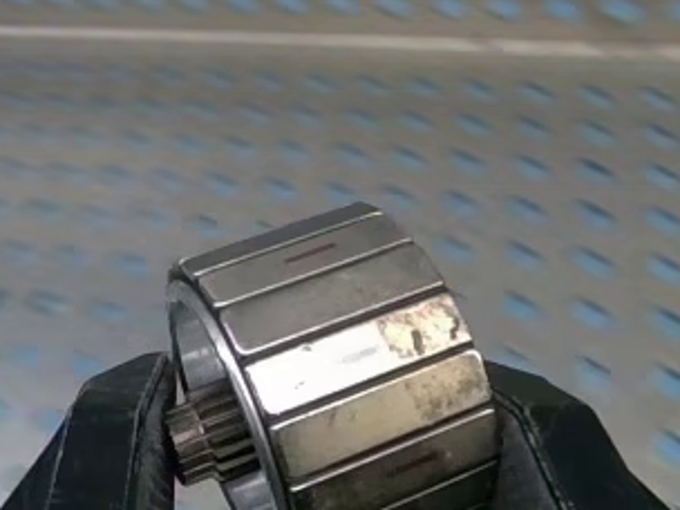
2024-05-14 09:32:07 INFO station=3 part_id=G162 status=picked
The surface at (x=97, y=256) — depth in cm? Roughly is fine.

Somewhere near 20 cm.

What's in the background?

A grey surface with rows of bluish holes

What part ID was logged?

G162

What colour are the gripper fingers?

Black

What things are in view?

A cylindrical metal part with flat segments and a small toothed shaft, two gripper fingers, and a perforated surface.

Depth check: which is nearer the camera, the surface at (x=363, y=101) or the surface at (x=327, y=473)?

The surface at (x=327, y=473), by the look of it.

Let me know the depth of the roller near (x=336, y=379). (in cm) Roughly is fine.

I'd say 8 cm.

